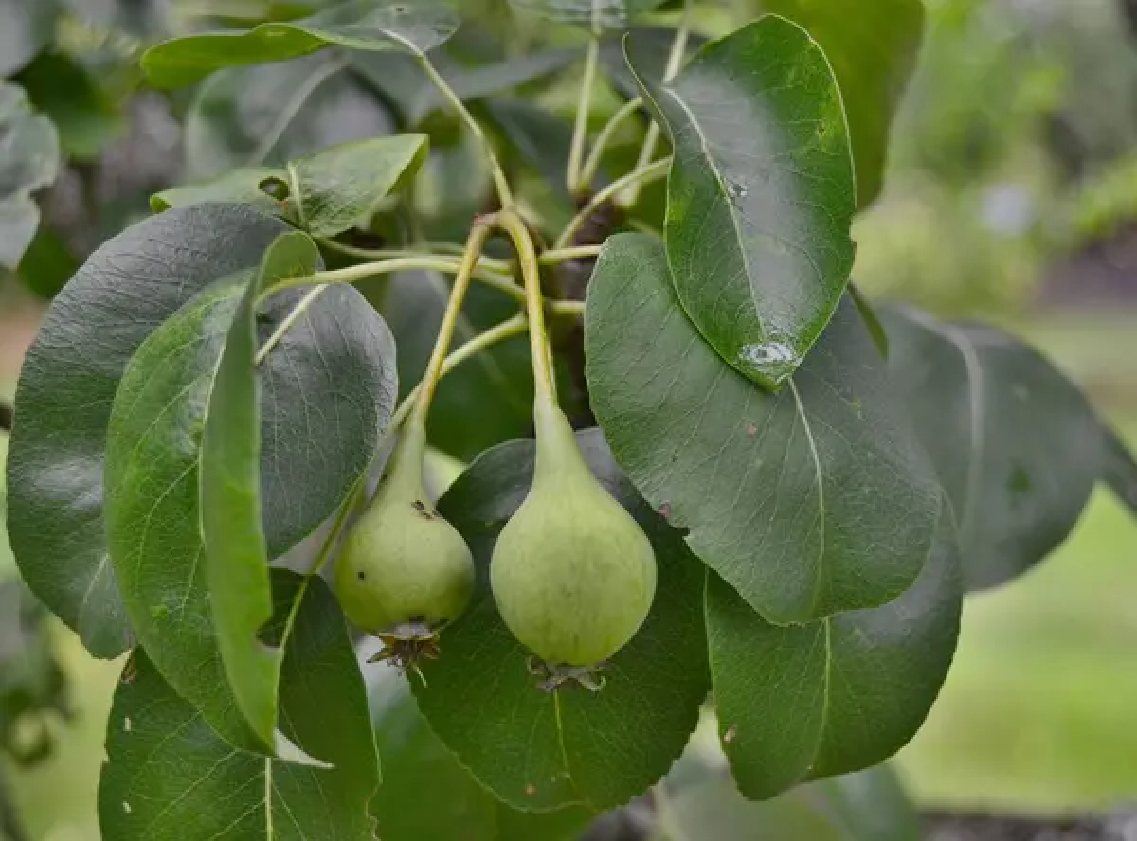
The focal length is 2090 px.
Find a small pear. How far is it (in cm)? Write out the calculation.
Position in the image: (569, 557)
Edge pixels: (546, 398), (584, 663)
Size in pixels = √((584 − 546)² + (663 − 398)²) = 268 px
Real size ≈ 4.2 cm
Depth = focal length × real size ÷ size in pixels = 2090 × 4.2 ÷ 268 = 32.8 cm
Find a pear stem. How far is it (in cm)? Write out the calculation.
Position in the image: (451, 317)
Edge pixels: (417, 419), (484, 220)
Size in pixels = √((484 − 417)² + (419 − 220)²) = 210 px
Real size ≈ 3.6 cm
Depth = focal length × real size ÷ size in pixels = 2090 × 3.6 ÷ 210 = 35.8 cm
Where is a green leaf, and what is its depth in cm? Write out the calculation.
Position in the image: (241, 501)
Edge pixels: (252, 732), (283, 235)
Size in pixels = √((283 − 252)² + (732 − 235)²) = 498 px
Real size ≈ 7.0 cm
Depth = focal length × real size ÷ size in pixels = 2090 × 7.0 ÷ 498 = 29.4 cm
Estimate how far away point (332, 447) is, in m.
0.34
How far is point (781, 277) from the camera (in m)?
0.35
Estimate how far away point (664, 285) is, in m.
0.35
